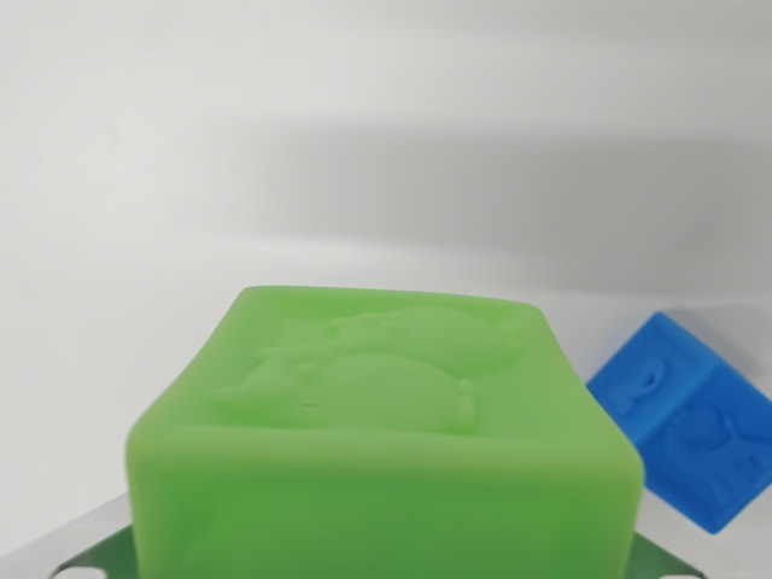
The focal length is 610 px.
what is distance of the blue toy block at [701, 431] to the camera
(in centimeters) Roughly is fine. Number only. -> 22
